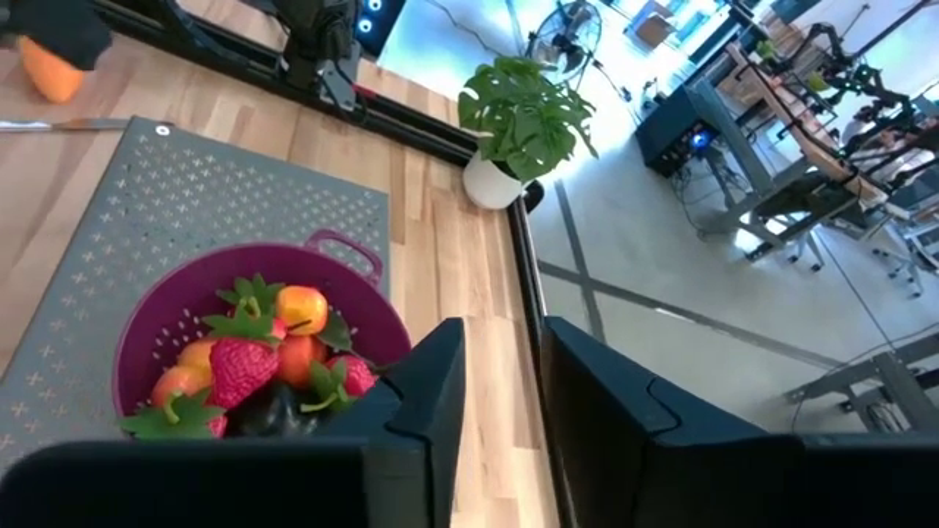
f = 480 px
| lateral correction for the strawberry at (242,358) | 0.122 m left |
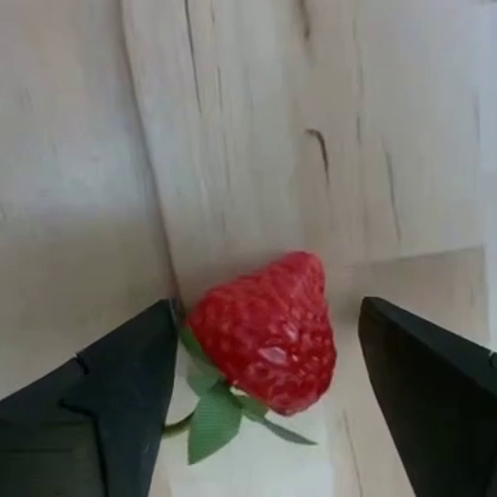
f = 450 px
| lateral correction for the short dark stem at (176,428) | 0.026 m left |
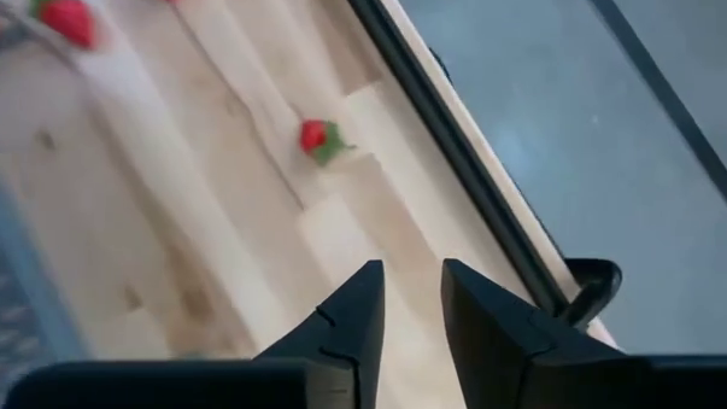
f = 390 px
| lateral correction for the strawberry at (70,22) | 0.259 m left |
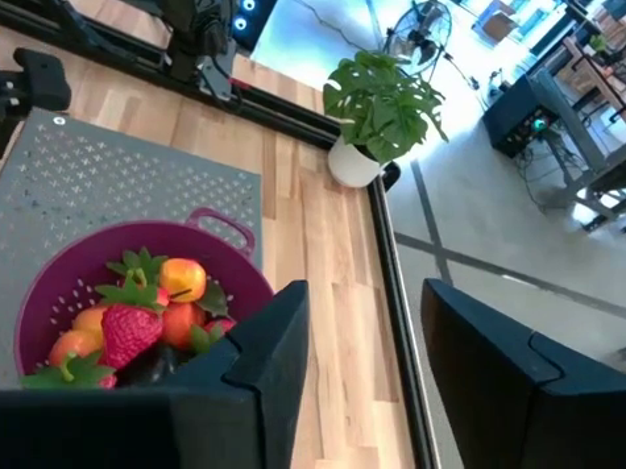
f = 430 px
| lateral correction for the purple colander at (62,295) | 0.169 m left |
